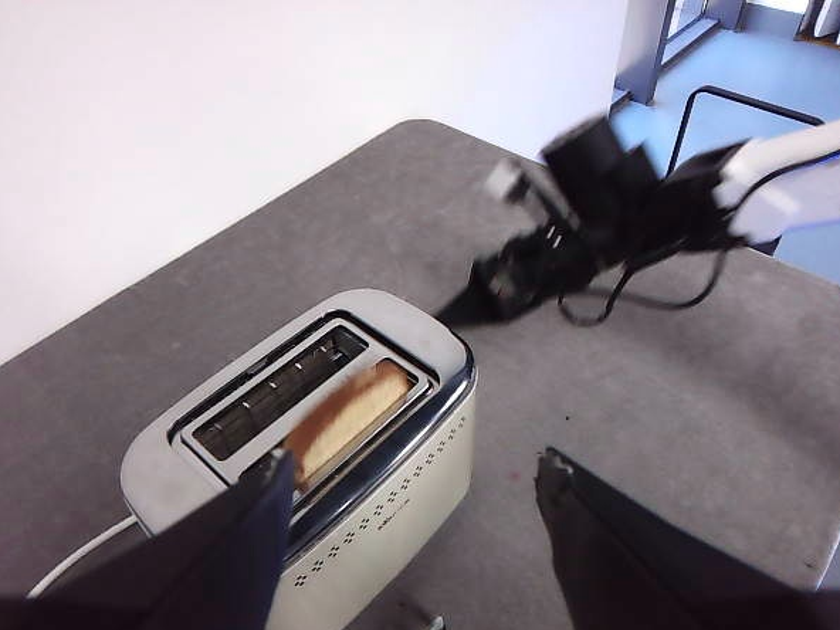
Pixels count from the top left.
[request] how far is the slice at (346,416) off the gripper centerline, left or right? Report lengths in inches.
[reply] 1.9 inches to the left
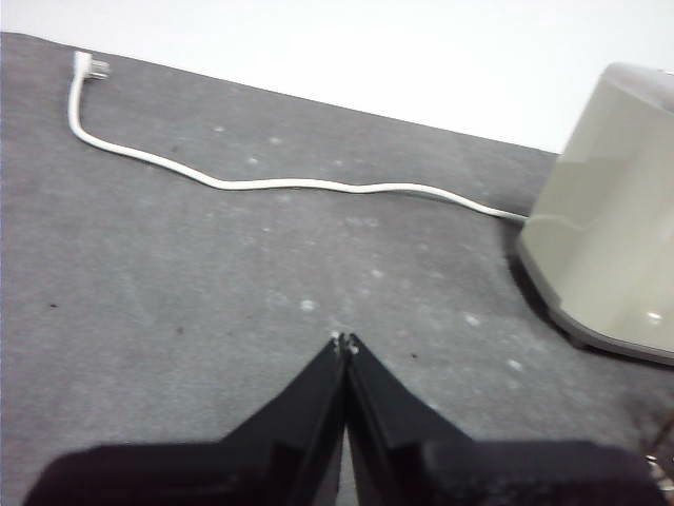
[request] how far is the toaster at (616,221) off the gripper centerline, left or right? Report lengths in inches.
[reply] 6.9 inches to the right
